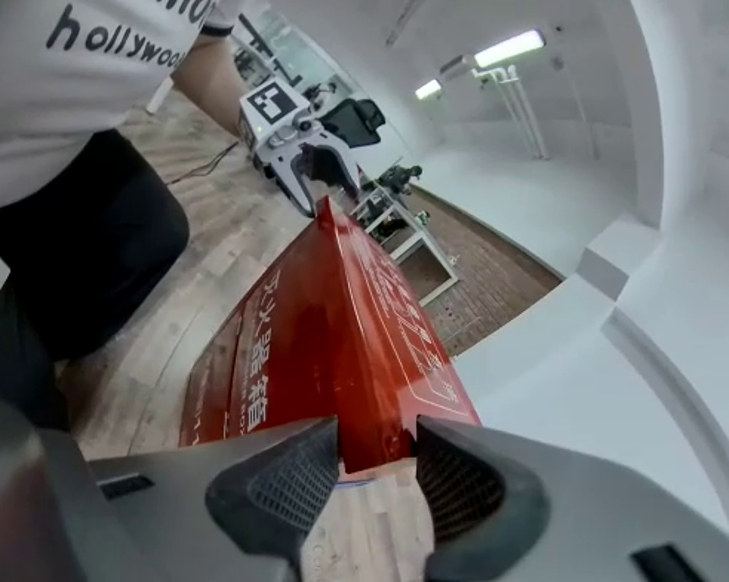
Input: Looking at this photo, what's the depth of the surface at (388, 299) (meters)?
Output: 0.202 meters
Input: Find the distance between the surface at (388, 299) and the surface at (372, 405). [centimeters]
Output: 10.9 centimeters
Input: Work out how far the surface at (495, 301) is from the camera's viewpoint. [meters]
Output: 1.905 meters
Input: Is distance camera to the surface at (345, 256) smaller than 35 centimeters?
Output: Yes
